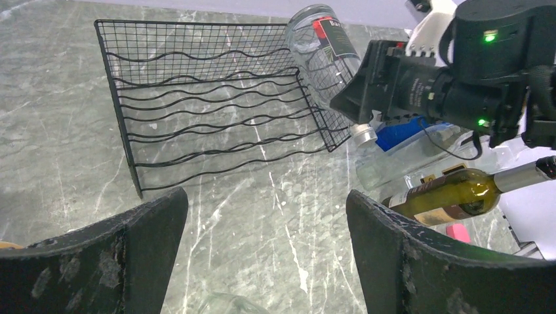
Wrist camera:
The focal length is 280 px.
| left or right from the jaws to the bottle at [458, 196] | right |
| remaining gripper advance to the rack at [219, 112] | 32.0cm |
| the bottle at [458, 196] forward offset from the gripper tips along the tool axis | 14.8cm |
| L/R offset from the gripper to the rack at [219, 112] | left: 10.6cm |
